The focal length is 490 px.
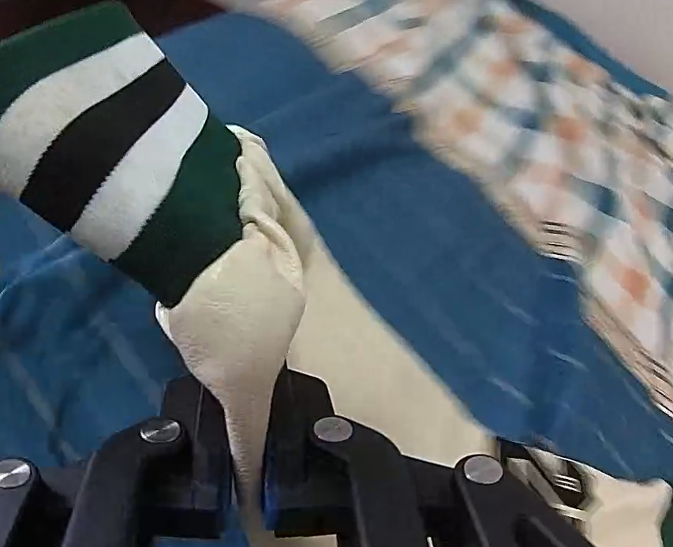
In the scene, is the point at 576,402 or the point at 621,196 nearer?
the point at 576,402

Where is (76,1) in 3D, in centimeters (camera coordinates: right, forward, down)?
(-78.1, 117.4, -84.4)

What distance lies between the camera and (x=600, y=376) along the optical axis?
386mm

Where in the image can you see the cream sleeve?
(237,302)

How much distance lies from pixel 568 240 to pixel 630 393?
16.9 cm

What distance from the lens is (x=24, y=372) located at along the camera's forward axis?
24.7cm

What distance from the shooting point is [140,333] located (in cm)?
27.7

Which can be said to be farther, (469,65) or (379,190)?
(469,65)

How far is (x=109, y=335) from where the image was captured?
0.269m

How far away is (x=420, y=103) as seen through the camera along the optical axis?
49.5 cm

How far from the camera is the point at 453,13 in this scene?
0.665 meters

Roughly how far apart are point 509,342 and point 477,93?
332 mm

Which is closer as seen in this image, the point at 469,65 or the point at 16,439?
the point at 16,439

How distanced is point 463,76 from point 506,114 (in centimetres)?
7.3

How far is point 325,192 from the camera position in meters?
0.380

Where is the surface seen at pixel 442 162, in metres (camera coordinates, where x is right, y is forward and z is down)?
(0.106, 0.459, -0.105)

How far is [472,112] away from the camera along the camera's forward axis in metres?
0.531

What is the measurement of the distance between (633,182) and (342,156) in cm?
46.5
